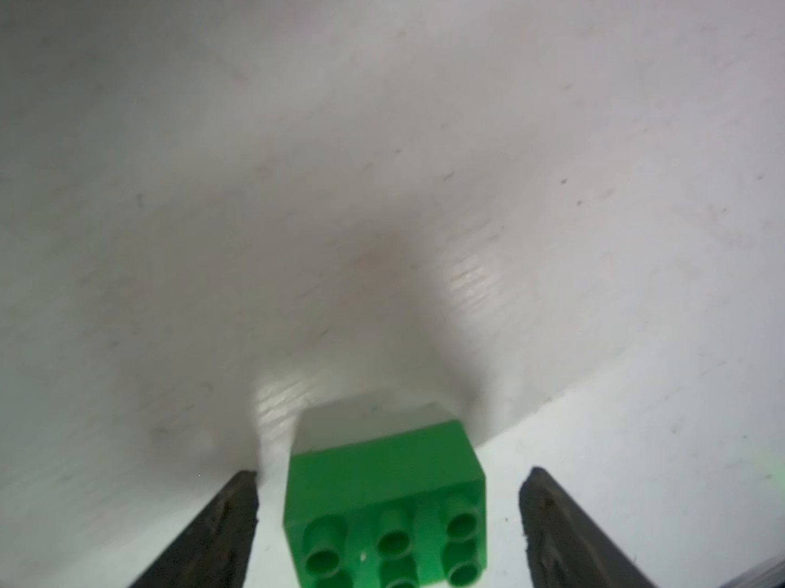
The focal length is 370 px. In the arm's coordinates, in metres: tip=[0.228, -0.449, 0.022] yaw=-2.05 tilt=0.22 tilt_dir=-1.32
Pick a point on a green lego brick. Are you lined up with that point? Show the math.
Green lego brick: pixel (386, 504)
Spot straight below the gripper: (394, 487)
Offset right in the image ~ -0.004 m
Offset up in the image ~ 0.007 m (measured in the arm's xy plane; from this camera angle, the point appears below the landing spot)
Image right, in the arm's axes = (cos(yaw), sin(yaw)) = (cos(-2.05), sin(-2.05)) = (-0.461, -0.887)
Image up, in the arm's axes = (-sin(yaw), cos(yaw)) = (0.887, -0.461)
Move = offset right * image right + offset up * image up = -0.004 * (-0.461, -0.887) + 0.007 * (0.887, -0.461) = (0.008, 0.000) m
New position = tip + move = (0.228, -0.449) + (0.008, 0.000) = (0.236, -0.449) m
Length of the move = sqrt(0.008**2 + 0.000**2) = 0.008 m
Lined up (within 0.02 m)? 0.008 < 0.02, so yes
